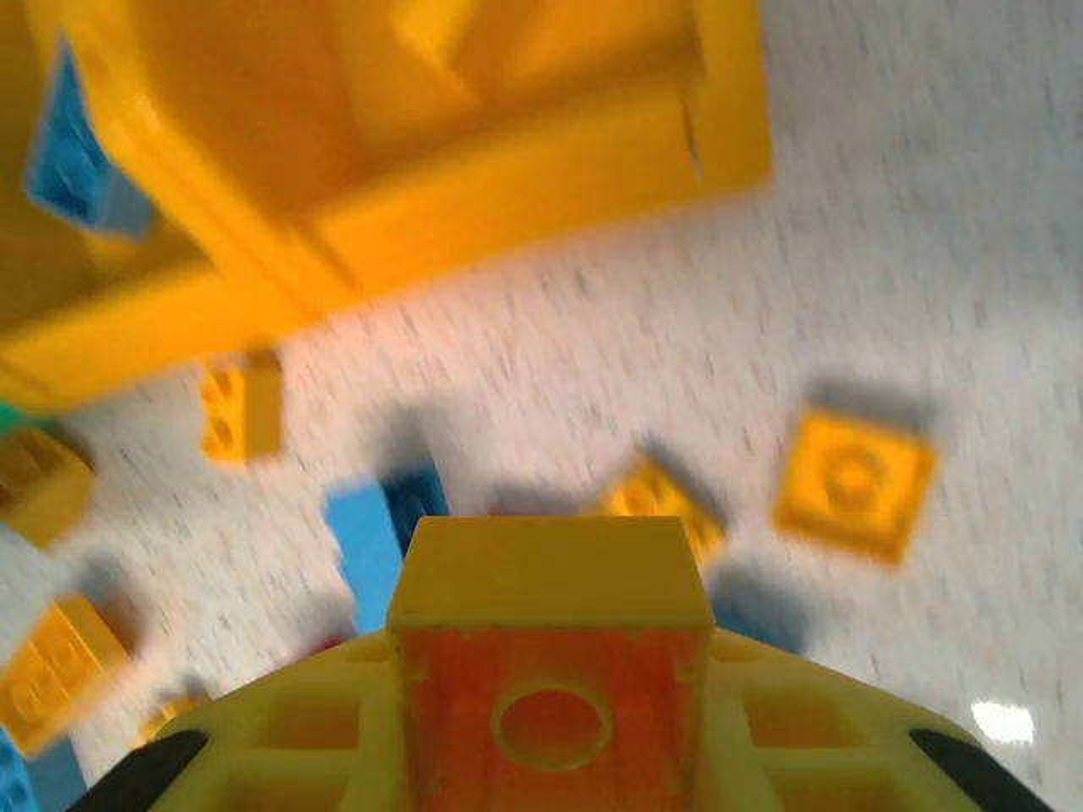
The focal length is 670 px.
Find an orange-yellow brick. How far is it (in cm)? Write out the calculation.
Position in the image: (65, 663)
Opposite edges: (22, 646), (84, 706)
Apparent span = sqrt((84 - 22)^2 + (706 - 646)^2) = 86 px
Real span: about 3.3 cm
Distance from the camera = focal length * real span / apparent span = 670 * 3.3 / 86 = 25.7 cm
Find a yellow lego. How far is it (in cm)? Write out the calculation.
Position in the image: (855, 482)
Opposite edges: (836, 545), (873, 426)
Apparent span = sqrt((873 - 836)^2 + (545 - 426)^2) = 125 px
Real span: about 3.1 cm
Distance from the camera = focal length * real span / apparent span = 670 * 3.1 / 125 = 16.6 cm
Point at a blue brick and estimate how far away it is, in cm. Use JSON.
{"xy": [73, 178], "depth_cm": 20.8}
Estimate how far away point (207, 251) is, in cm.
16.0
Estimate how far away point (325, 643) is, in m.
0.23
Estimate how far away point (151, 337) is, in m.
0.19
